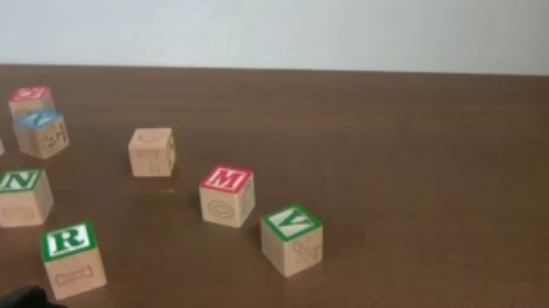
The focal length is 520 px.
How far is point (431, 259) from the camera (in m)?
0.349
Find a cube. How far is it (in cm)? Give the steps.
Pixel: (21, 193)
Edges: (19, 170), (23, 224)
Size in the image = √((23 − 19)² + (224 − 170)²) = 54 px
True size ≈ 3.9 cm
Distance from the camera = focal length × true size ÷ size in the image = 520 × 3.9 ÷ 54 = 37.6 cm
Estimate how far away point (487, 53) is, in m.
0.613
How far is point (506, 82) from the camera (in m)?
0.602
